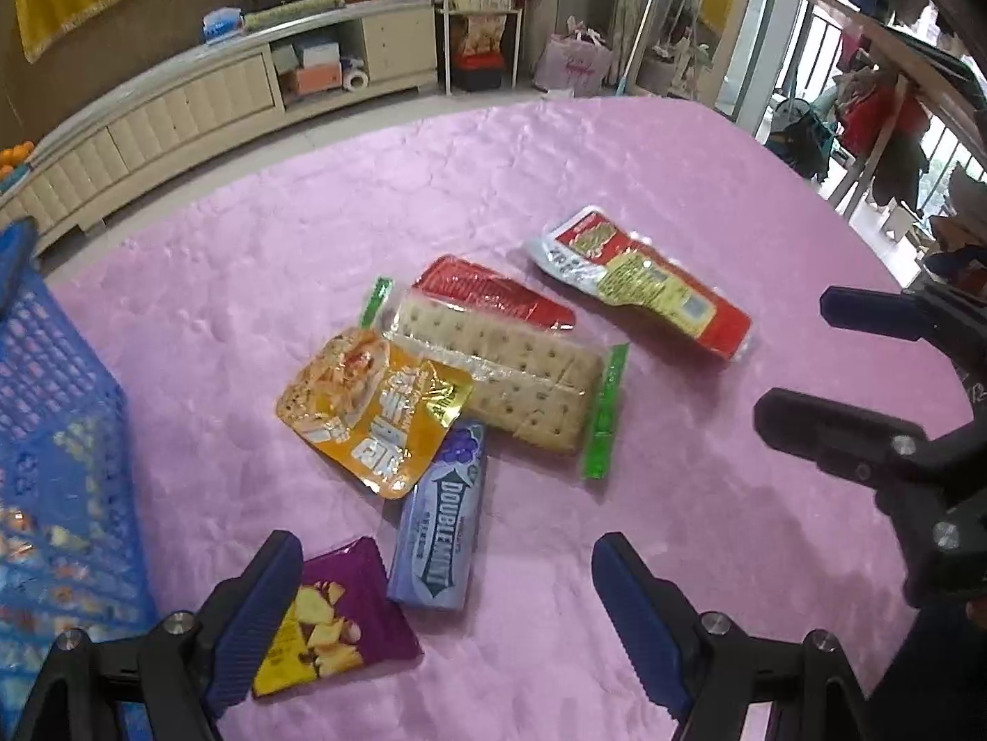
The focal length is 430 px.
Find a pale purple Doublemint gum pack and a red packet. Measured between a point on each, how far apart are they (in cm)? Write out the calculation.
Pale purple Doublemint gum pack: pixel (439, 523), depth ≈ 16.0 cm
Red packet: pixel (494, 293), depth ≈ 21.7 cm
Offset in the image plane ≈ 10.9 cm
Depth offset = 21.7 − 16.0 = 5.7 cm
Straight-line distance = √(offset in the image plane² + depth offset²) = √(10.9² + 5.7²) = 12.3 cm
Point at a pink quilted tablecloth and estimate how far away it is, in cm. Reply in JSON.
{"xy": [578, 195], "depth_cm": 28.0}
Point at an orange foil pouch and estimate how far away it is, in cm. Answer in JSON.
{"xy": [369, 411], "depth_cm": 18.4}
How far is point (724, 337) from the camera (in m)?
0.211
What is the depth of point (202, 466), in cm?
19.1
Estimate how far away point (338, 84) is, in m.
1.104
